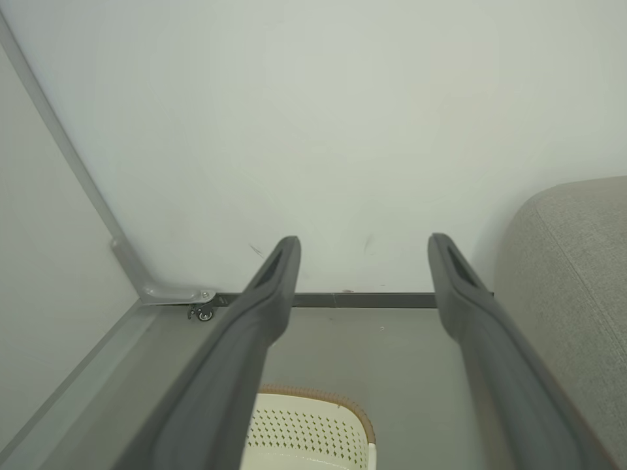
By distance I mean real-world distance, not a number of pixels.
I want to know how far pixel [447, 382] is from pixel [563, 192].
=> around 0.387 m
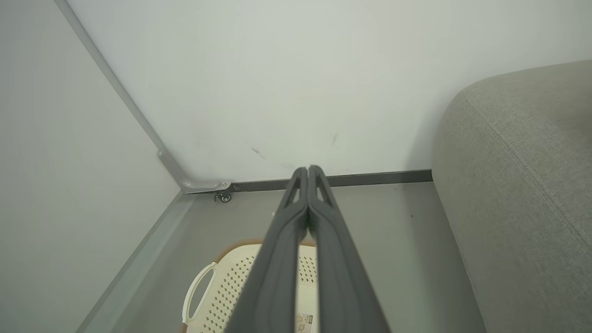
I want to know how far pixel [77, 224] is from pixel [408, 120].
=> around 0.862 m
